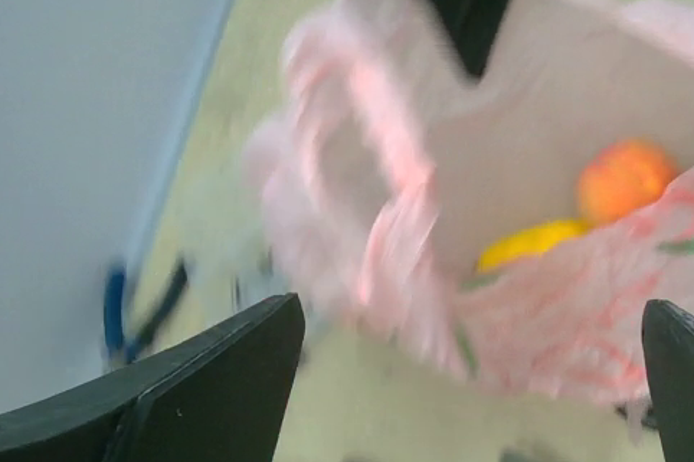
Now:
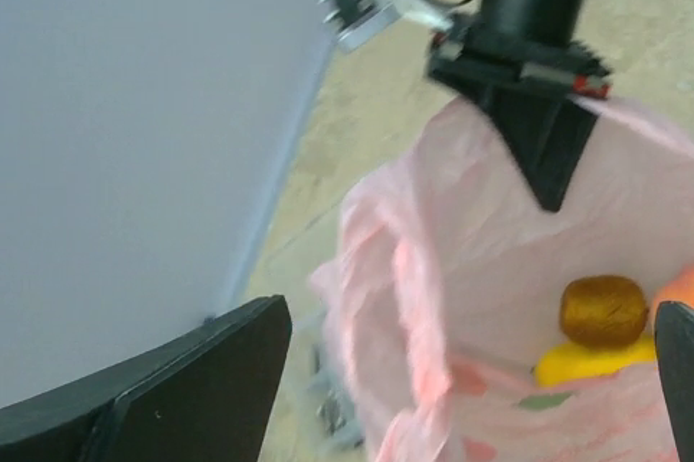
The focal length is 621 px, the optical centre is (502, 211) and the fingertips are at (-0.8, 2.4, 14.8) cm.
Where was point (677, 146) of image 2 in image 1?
[593, 1]
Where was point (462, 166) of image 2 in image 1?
[388, 30]
